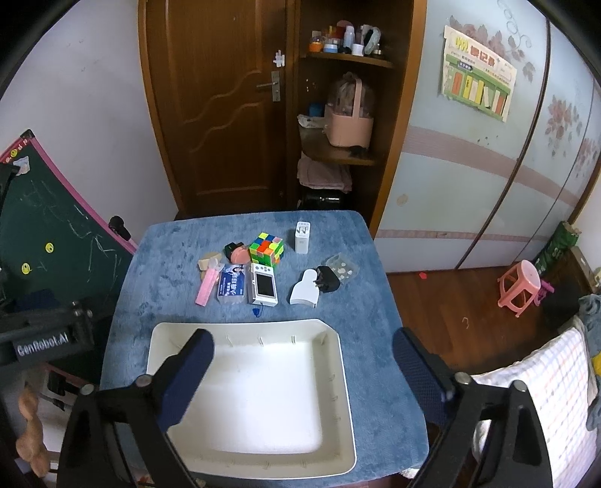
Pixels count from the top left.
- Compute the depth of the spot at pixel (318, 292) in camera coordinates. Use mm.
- 450 millimetres
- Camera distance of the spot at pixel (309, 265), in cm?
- 51.4 centimetres
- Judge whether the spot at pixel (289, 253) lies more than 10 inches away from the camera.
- Yes
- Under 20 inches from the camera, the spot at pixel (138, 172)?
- No
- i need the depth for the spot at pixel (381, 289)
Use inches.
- 18.8 inches
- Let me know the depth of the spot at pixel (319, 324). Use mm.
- 355 millimetres
